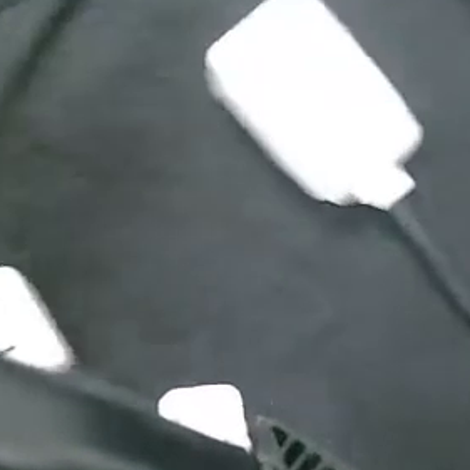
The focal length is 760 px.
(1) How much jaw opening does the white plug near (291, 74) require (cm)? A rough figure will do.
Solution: 4 cm
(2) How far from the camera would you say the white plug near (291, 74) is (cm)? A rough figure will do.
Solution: 20 cm
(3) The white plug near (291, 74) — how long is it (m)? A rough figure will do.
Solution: 0.07 m
